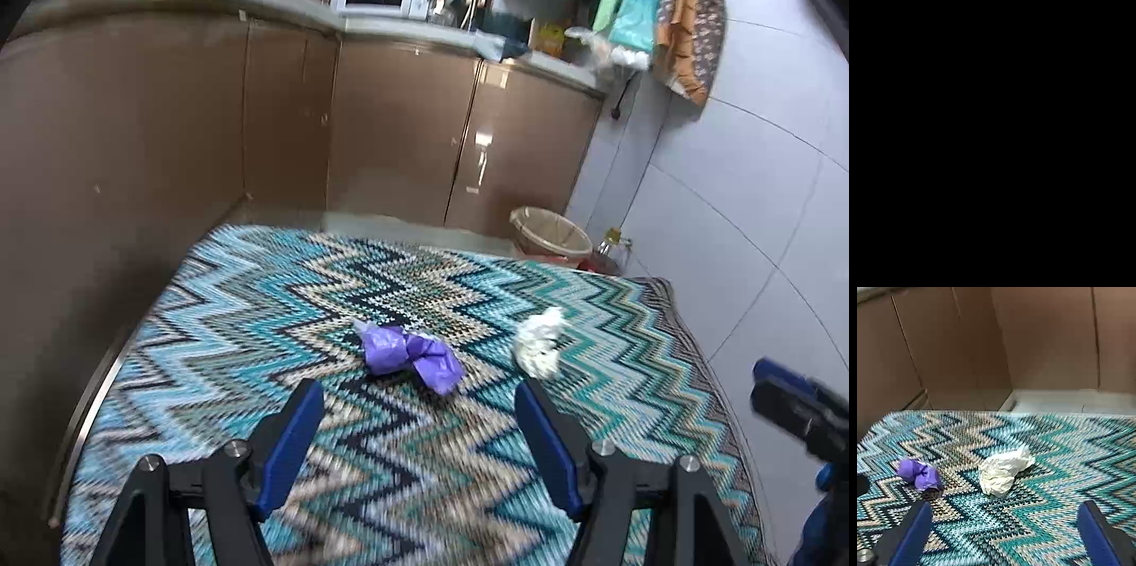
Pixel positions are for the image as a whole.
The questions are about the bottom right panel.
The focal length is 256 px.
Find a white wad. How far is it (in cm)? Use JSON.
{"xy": [1005, 469], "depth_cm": 29.7}
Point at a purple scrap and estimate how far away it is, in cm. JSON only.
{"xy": [920, 475], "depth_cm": 31.5}
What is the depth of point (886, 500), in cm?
31.8
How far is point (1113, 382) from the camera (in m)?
1.094
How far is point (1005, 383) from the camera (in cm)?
124.0
